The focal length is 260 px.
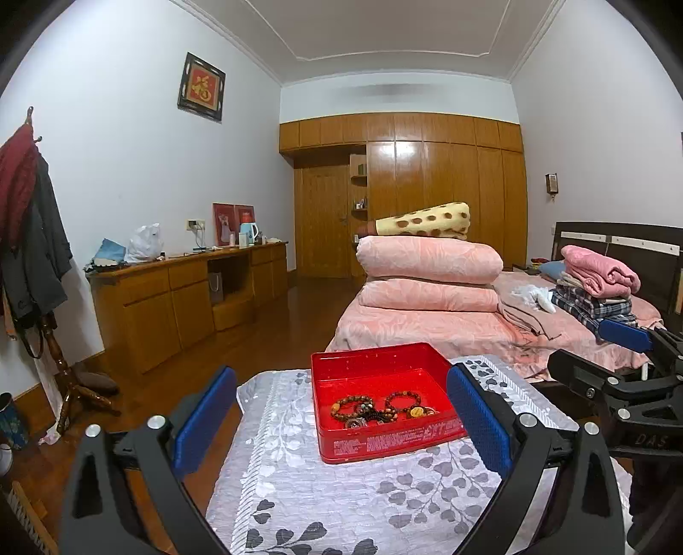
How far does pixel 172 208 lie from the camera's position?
5.852 feet

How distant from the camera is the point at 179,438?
2.43 inches

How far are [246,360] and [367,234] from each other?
1065 millimetres

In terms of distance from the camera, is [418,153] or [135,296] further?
[418,153]

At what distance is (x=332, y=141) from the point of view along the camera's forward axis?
10.649ft

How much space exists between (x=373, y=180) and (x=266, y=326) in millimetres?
2360

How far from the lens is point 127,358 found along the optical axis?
1126mm

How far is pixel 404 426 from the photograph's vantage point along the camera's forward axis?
0.982 ft

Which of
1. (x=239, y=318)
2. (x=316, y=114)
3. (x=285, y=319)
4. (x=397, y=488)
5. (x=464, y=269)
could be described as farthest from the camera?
(x=316, y=114)

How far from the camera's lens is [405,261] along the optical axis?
105.1 centimetres

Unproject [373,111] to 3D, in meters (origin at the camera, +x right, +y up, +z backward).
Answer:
(0.447, 2.505, -3.029)

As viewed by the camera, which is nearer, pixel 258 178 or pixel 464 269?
pixel 464 269

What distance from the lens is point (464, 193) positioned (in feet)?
9.928

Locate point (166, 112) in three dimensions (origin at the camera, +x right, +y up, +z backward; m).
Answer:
(-1.477, 1.502, -1.443)

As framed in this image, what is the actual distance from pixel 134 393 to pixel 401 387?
4.722ft

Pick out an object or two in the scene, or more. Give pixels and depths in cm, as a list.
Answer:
- bed (470, 325): 93.9 cm
- white leaf-patterned cloth (342, 491): 25.3 cm
- wooden sideboard (184, 295): 150.1 cm
- red tin box (384, 442): 30.2 cm

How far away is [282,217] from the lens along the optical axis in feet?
12.277

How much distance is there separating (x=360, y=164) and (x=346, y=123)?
0.657m
